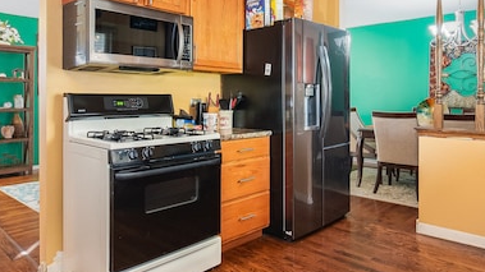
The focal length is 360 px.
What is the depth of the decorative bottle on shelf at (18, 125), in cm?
529.7
